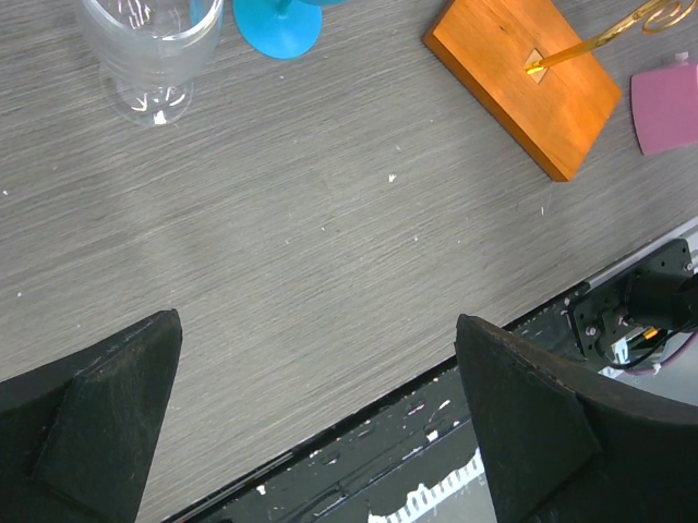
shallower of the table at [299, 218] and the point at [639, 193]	table at [299, 218]
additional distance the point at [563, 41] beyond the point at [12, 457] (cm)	41.3
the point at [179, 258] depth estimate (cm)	36.8
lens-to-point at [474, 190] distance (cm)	47.7
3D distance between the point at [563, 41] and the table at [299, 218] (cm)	32.3
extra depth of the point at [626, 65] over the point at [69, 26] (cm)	22.2
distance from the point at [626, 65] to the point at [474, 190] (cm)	25.1
